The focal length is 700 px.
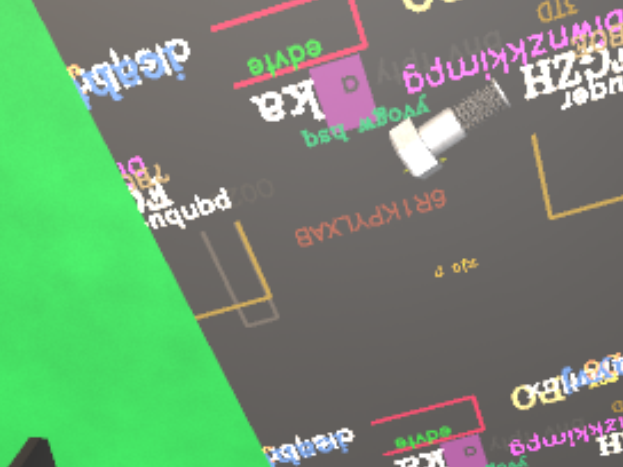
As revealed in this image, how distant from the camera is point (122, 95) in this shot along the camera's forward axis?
17.2 centimetres

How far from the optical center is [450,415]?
204 millimetres

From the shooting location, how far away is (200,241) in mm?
186

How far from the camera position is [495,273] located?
183 mm

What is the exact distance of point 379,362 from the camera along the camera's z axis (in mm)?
198

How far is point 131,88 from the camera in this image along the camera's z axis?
0.171m

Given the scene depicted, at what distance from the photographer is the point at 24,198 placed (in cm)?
22.1

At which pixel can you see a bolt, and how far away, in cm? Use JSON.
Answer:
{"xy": [443, 131], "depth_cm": 15.9}

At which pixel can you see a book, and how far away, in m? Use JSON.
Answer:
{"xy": [532, 227], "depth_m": 0.177}
